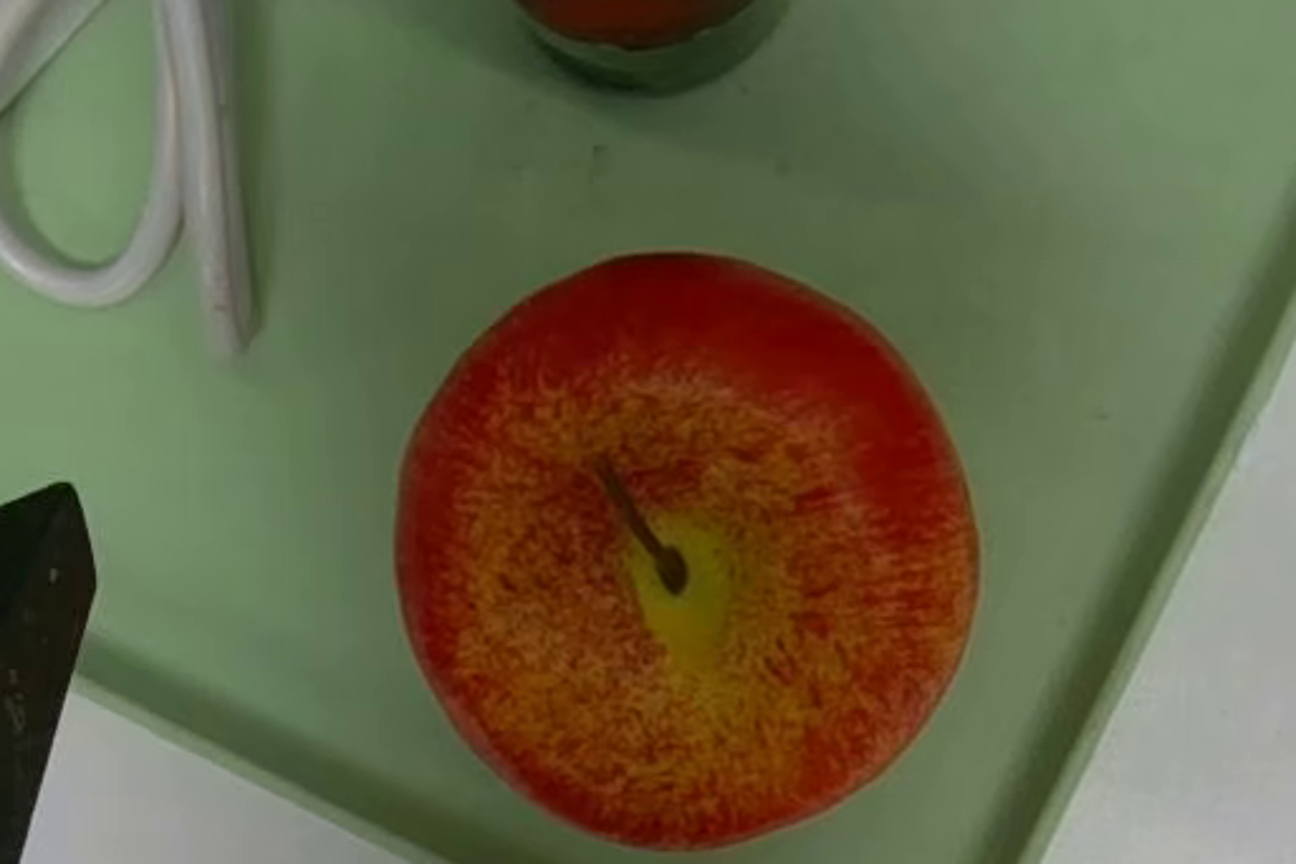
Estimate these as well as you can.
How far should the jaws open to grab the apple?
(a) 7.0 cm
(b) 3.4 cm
(a) 7.0 cm

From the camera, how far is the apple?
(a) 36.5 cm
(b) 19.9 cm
(b) 19.9 cm

